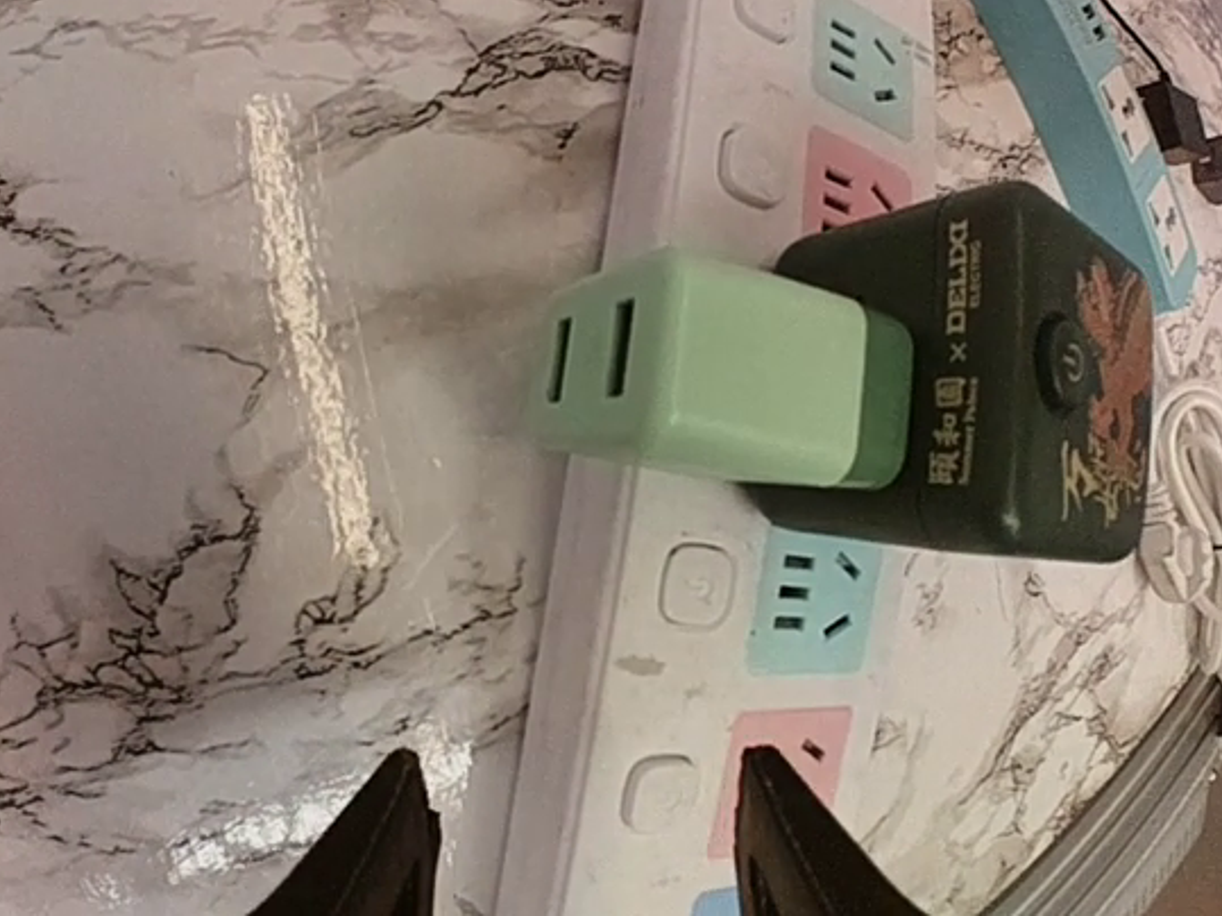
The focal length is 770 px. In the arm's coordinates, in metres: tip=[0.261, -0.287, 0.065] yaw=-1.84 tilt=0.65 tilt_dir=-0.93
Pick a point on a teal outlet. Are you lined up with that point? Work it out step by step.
Teal outlet: at (817, 581)
Spot straight below the gripper: (460, 666)
Gap right in the picture ≈ 0.067 m
Gap up in the picture ≈ 0.016 m
Picture right, in the arm's axes = (cos(yaw), sin(yaw)) = (cos(-1.84), sin(-1.84)) = (-0.266, -0.964)
Picture up, in the arm's axes = (-sin(yaw), cos(yaw)) = (0.964, -0.266)
Move = gap right × picture right + gap up × picture up = 0.067 × (-0.266, -0.964) + 0.016 × (0.964, -0.266) = (-0.002, -0.069) m
New position = tip + move = (0.261, -0.287) + (-0.002, -0.069) = (0.259, -0.356) m
Length of the move = √((-0.002)² + (-0.069)²) = 0.069 m
Lined up (within 0.02 m)? 0.069 ≥ 0.02, so no
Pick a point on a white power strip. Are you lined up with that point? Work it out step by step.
White power strip: at (706, 631)
Spot straight below the gripper: (460, 666)
Gap right in the picture ≈ 0.039 m
Gap up in the picture ≈ 0.010 m
Picture right, in the arm's axes = (cos(yaw), sin(yaw)) = (cos(-1.84), sin(-1.84)) = (-0.266, -0.964)
Picture up, in the arm's axes = (-sin(yaw), cos(yaw)) = (0.964, -0.266)
Move = gap right × picture right + gap up × picture up = 0.039 × (-0.266, -0.964) + 0.010 × (0.964, -0.266) = (-0.001, -0.040) m
New position = tip + move = (0.261, -0.287) + (-0.001, -0.040) = (0.260, -0.327) m
Length of the move = √((-0.001)² + (-0.040)²) = 0.040 m
Lined up (within 0.02 m)? 0.040 ≥ 0.02, so no
